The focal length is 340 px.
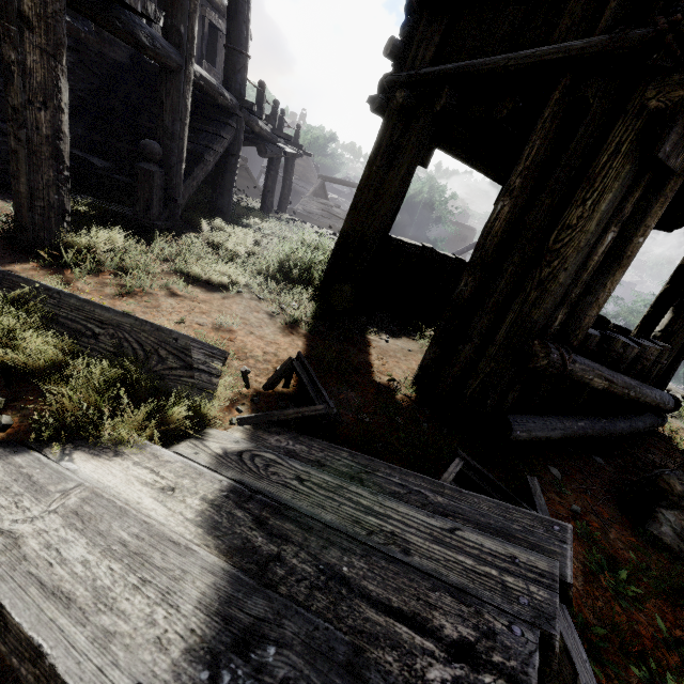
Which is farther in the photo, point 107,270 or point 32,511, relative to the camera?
point 107,270

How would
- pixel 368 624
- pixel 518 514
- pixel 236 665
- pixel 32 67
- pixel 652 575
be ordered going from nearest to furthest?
pixel 236 665, pixel 368 624, pixel 518 514, pixel 652 575, pixel 32 67

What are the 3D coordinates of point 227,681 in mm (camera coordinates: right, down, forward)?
(-211, 623, 627)

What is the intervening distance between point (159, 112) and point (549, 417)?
627cm

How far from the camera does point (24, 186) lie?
3162 mm

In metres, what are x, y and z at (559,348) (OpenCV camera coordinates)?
(1.63, 0.05, 2.56)

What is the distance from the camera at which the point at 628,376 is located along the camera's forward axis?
3510 millimetres

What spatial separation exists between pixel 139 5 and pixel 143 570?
14.7ft

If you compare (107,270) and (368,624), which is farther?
(107,270)

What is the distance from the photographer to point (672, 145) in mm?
2109

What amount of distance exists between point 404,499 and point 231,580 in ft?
2.90

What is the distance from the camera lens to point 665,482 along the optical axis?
8.96 feet

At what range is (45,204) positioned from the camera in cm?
326

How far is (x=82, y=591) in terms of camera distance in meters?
0.80

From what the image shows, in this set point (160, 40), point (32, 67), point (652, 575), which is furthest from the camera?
point (160, 40)

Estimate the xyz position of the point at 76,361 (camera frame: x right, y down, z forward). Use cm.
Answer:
(-151, 11, 195)

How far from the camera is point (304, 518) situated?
121 cm

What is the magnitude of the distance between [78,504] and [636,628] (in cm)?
270

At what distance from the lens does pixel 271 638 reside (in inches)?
28.2

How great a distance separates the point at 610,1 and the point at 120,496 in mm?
4199

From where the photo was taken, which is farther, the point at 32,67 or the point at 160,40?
the point at 160,40

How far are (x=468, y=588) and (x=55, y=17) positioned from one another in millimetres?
4702

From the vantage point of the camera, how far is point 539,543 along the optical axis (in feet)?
4.32
